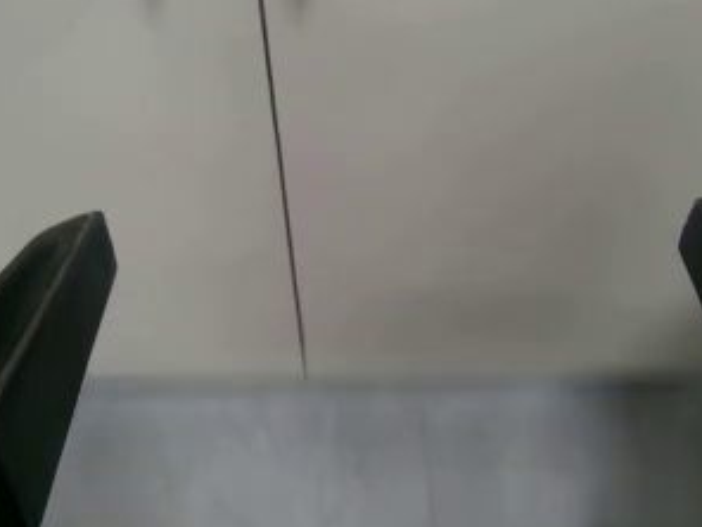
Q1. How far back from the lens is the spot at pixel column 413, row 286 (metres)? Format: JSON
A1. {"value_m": 0.601}

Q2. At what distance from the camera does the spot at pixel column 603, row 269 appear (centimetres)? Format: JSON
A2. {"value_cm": 59.3}

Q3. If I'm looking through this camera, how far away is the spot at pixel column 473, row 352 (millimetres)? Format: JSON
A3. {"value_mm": 670}

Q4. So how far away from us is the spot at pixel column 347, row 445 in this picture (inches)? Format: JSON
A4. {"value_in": 29.9}

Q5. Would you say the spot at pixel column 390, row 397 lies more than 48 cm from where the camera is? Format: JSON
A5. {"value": true}

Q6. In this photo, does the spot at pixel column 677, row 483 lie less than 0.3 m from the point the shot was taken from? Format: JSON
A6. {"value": false}

